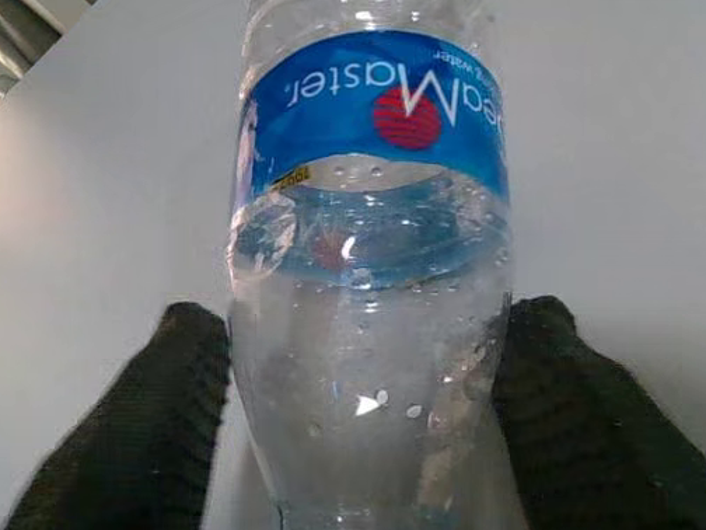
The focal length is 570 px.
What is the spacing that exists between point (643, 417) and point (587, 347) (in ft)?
0.049

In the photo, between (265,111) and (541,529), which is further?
(265,111)

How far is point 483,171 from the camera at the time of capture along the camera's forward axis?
0.100 meters

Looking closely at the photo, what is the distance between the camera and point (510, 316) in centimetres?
9.2

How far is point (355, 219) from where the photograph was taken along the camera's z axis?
0.096 m

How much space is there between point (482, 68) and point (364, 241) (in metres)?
0.039

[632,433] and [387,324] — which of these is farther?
[387,324]

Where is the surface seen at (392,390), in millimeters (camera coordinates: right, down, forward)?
(6, 19, 87)

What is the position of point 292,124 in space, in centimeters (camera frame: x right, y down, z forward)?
(-1.1, -2.6, 10.4)

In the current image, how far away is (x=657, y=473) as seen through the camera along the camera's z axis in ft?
0.205

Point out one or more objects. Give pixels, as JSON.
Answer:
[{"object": "plastic bottle", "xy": [366, 250]}]

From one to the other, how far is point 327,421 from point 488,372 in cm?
2.6

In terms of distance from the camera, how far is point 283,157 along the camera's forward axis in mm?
102

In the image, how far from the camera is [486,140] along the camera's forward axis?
102 mm

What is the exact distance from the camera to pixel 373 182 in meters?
0.097

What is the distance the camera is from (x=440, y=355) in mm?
88
